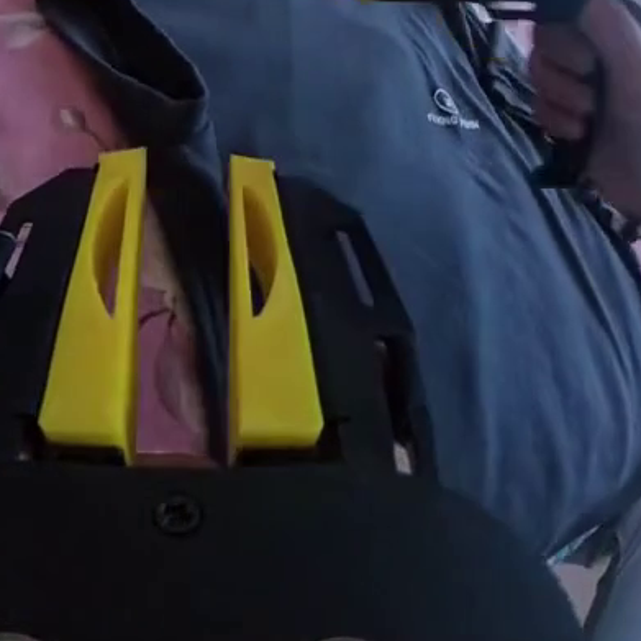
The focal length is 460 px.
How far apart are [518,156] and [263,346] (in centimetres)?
39.3

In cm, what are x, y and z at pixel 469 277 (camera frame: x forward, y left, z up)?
(30.6, -9.9, 2.3)

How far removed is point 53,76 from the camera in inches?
7.31

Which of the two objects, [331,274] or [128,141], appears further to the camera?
[128,141]

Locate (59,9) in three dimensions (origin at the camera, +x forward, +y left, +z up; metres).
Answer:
(0.191, 0.148, 0.173)

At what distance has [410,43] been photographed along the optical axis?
14.32 inches

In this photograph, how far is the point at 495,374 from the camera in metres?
0.299

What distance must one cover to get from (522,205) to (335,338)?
1.131ft

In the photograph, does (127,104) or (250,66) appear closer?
(127,104)

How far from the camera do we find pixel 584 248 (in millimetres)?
403

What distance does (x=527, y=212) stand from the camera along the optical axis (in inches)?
14.62

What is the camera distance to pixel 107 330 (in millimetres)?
73

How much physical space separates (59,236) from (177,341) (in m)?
0.124

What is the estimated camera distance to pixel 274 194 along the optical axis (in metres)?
0.103

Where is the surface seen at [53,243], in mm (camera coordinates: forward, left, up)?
(79, 52, 13)

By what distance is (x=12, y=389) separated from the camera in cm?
6.3

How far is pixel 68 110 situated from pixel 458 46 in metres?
0.396

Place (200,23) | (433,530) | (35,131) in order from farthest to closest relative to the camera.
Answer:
(200,23) > (35,131) > (433,530)

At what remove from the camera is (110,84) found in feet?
0.645

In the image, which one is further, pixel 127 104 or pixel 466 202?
pixel 466 202

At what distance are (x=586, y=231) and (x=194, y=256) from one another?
37.8 cm

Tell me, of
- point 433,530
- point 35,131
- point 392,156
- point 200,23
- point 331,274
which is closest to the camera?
point 433,530

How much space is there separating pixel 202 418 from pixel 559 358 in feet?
0.881
